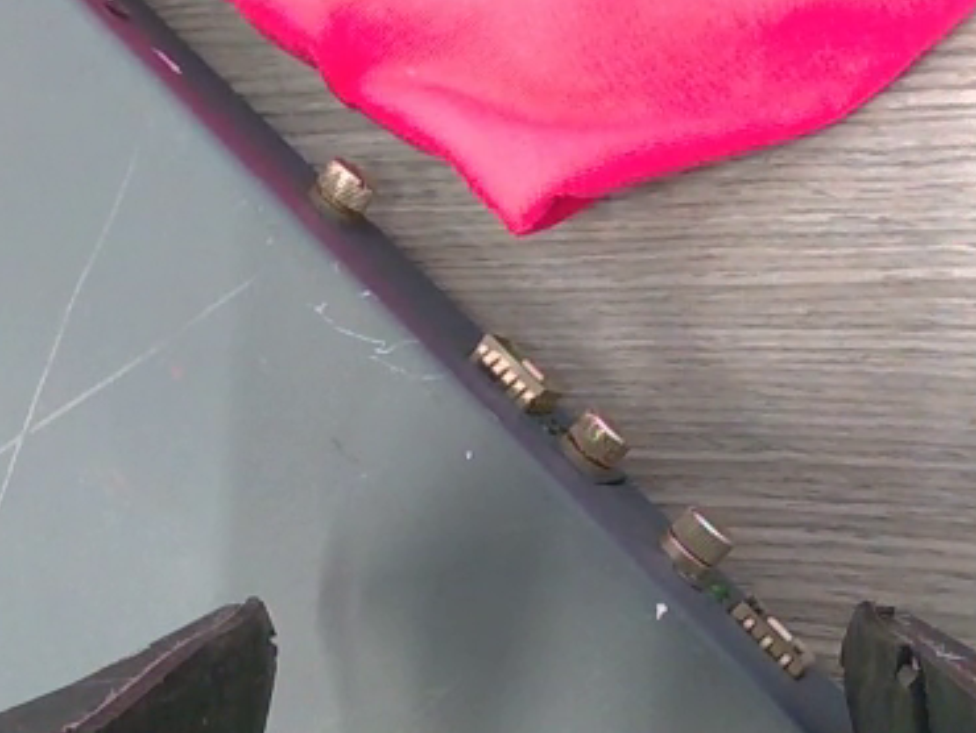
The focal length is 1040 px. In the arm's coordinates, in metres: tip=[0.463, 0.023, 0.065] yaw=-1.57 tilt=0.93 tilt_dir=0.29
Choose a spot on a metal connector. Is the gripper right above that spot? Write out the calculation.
Metal connector: pixel (523, 381)
Where the gripper would land: (582, 630)
Gap right in the image ≈ -0.015 m
Gap up in the image ≈ 0.040 m
Image right, in the arm's axes = (cos(yaw), sin(yaw)) = (cos(-1.57), sin(-1.57)) = (0.001, -1.000)
Image up, in the arm's axes = (-sin(yaw), cos(yaw)) = (1.000, 0.001)
Move = gap right × image right + gap up × image up = -0.015 × (0.001, -1.000) + 0.040 × (1.000, 0.001) = (0.040, 0.015) m
Target = tip + move = (0.463, 0.023) + (0.040, 0.015) = (0.503, 0.038) m
Distance to move = √(0.040² + 0.015²) = 0.043 m
Lined up (within 0.02 m)? 0.043 ≥ 0.02, so no
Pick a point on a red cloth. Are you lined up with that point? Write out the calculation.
Red cloth: pixel (581, 40)
Where the gripper would land: (582, 630)
Gap right in the image ≈ -0.006 m
Gap up in the image ≈ 0.098 m
Image right, in the arm's axes = (cos(yaw), sin(yaw)) = (cos(-1.57), sin(-1.57)) = (0.001, -1.000)
Image up, in the arm's axes = (-sin(yaw), cos(yaw)) = (1.000, 0.001)
Move = gap right × image right + gap up × image up = -0.006 × (0.001, -1.000) + 0.098 × (1.000, 0.001) = (0.098, 0.006) m
Target = tip + move = (0.463, 0.023) + (0.098, 0.006) = (0.561, 0.029) m
Distance to move = √(0.098² + 0.006²) = 0.098 m
Lined up (within 0.02 m)? 0.098 ≥ 0.02, so no
